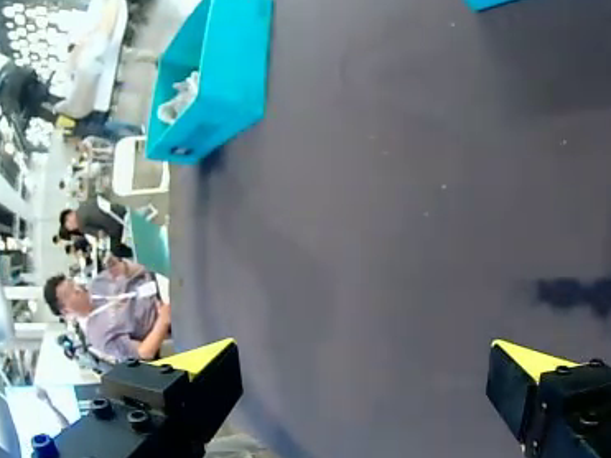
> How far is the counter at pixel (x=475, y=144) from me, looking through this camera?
307 millimetres
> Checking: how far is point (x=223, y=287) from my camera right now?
722 millimetres
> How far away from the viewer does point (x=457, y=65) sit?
320 millimetres
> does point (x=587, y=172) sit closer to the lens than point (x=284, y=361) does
yes
